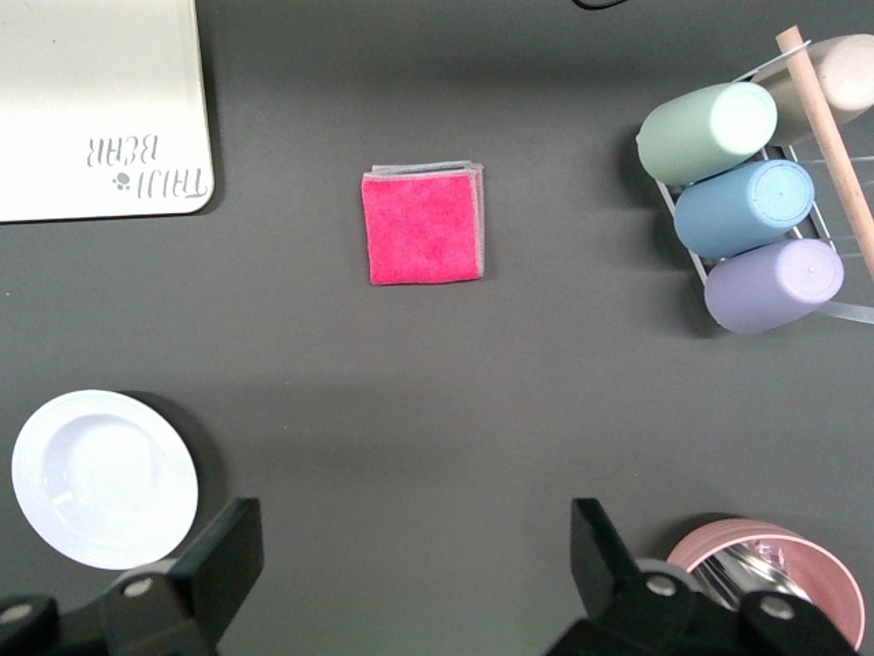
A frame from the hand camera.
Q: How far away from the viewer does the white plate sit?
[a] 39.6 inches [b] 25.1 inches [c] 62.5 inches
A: [b] 25.1 inches
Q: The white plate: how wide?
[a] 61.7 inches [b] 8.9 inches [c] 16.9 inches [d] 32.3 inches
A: [b] 8.9 inches
